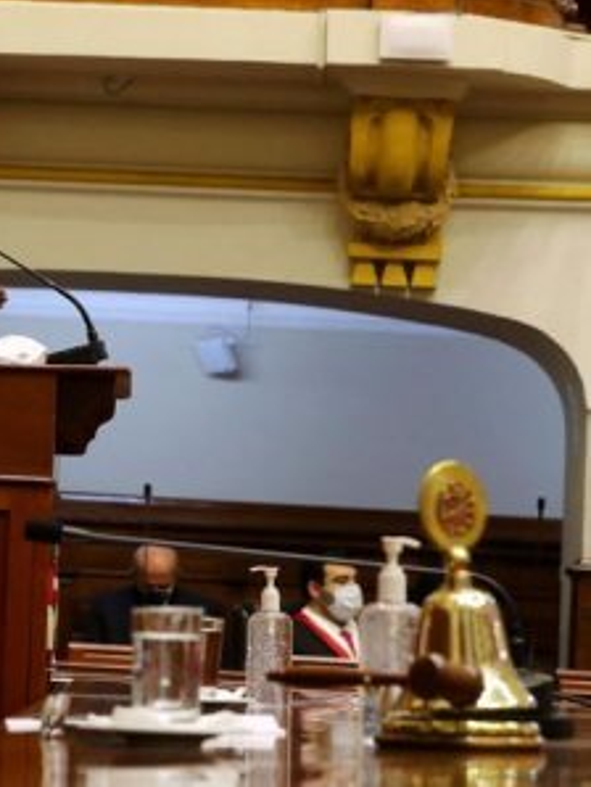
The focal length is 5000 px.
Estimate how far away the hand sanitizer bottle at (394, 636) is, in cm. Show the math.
Edges: (384, 535), (377, 733)
Actual size ~ 21.5 cm
Apparent size = sqrt((384 - 377)**2 + (733 - 535)**2) = 198 px
Distance from the camera = focal length * actual size / apparent size = 5000 * 21.5 / 198 = 542.9 cm
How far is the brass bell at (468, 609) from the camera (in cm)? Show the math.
Edges: (459, 461), (450, 747)
Actual size ~ 28.3 cm
Apparent size = sqrt((459 - 450)**2 + (747 - 461)**2) = 286 px
Distance from the camera = focal length * actual size / apparent size = 5000 * 28.3 / 286 = 494.8 cm
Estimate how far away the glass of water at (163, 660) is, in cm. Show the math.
Edges: (167, 605), (167, 712)
Actual size ~ 10.2 cm
Apparent size = 712 - 605 = 107 px
Distance from the camera = focal length * actual size / apparent size = 5000 * 10.2 / 107 = 476.6 cm
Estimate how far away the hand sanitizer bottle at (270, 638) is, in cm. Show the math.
Edges: (271, 566), (265, 711)
Actual size ~ 19.8 cm
Apparent size = sqrt((271 - 265)**2 + (711 - 566)**2) = 145 px
Distance from the camera = focal length * actual size / apparent size = 5000 * 19.8 / 145 = 682.8 cm
